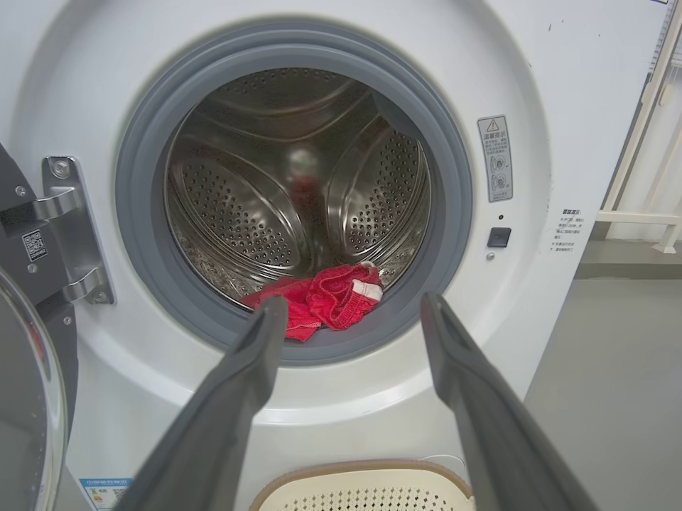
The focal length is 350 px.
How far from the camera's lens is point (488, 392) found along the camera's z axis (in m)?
0.07

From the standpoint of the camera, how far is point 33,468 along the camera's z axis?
0.634 feet

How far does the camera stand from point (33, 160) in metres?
0.29

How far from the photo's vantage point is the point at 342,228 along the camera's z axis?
2.350 feet

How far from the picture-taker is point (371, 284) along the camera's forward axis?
1.495 feet

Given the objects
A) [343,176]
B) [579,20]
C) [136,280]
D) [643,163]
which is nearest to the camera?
[579,20]

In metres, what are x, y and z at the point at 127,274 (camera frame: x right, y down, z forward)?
(-0.209, 0.019, 0.341)

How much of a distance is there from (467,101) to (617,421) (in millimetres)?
828

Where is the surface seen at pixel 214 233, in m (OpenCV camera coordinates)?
(-0.258, -0.045, 0.723)

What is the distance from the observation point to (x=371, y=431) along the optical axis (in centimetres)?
44.6

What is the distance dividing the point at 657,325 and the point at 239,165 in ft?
4.49

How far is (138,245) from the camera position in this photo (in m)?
0.33

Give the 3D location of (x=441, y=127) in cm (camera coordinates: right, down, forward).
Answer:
(9.1, -11.5, 31.2)

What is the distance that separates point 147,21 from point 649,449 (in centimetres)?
104.6

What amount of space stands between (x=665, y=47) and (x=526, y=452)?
5.596 feet

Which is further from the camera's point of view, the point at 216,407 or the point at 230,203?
the point at 230,203

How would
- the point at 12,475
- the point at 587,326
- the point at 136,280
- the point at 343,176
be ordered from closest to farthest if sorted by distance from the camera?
the point at 12,475
the point at 136,280
the point at 343,176
the point at 587,326

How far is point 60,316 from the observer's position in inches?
11.29

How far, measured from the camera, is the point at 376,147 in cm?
64.8

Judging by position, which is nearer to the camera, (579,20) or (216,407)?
(216,407)

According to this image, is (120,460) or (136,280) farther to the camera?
(120,460)

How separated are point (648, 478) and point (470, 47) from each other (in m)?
0.82

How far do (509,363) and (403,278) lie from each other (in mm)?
172
